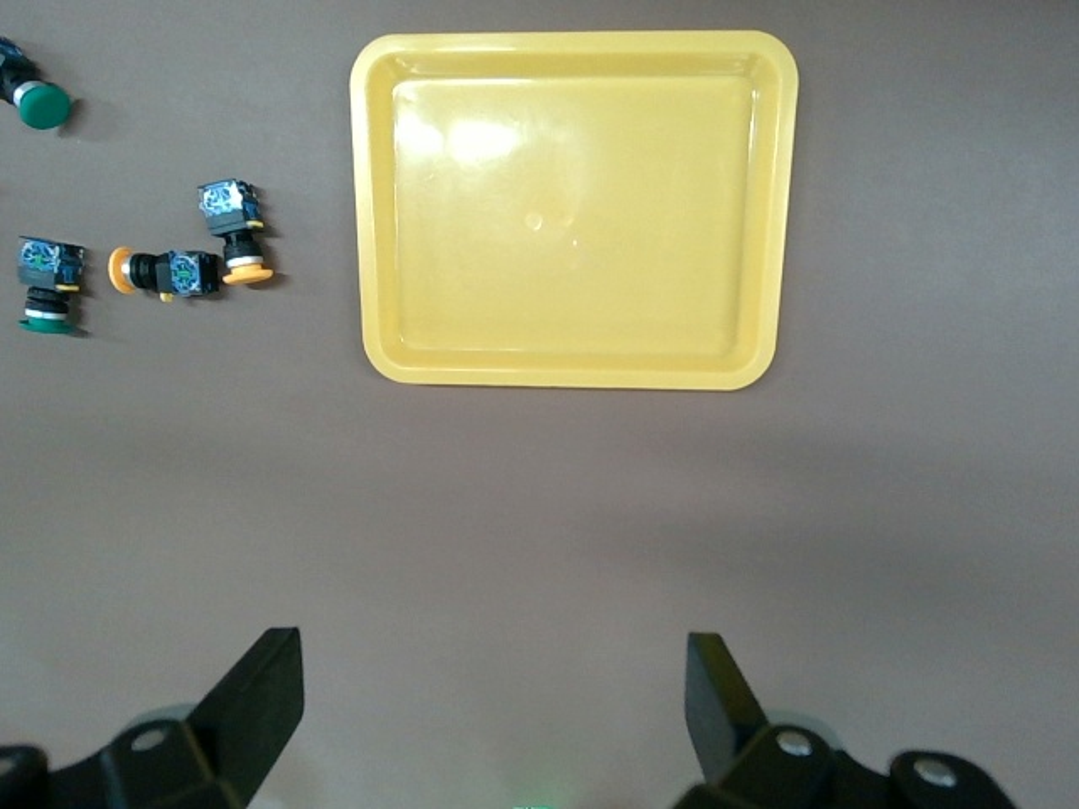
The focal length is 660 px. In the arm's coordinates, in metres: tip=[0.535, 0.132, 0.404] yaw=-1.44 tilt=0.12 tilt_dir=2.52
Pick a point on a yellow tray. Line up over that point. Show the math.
Yellow tray: at (570, 194)
Going straight down, the gripper lands at: (563, 385)
Error right in the picture ≈ 0.006 m
Error up in the picture ≈ 0.154 m
Picture right, in the arm's axes = (cos(yaw), sin(yaw)) = (cos(-1.44), sin(-1.44)) = (0.130, -0.991)
Picture up, in the arm's axes = (-sin(yaw), cos(yaw)) = (0.991, 0.130)
Move = error right × picture right + error up × picture up = 0.006 × (0.130, -0.991) + 0.154 × (0.991, 0.130) = (0.153, 0.014) m
Target = tip + move = (0.535, 0.132) + (0.153, 0.014) = (0.688, 0.146) m
Length of the move = √(0.153² + 0.014²) = 0.154 m
Lined up already (within 0.02 m)? 0.154 ≥ 0.02, so no
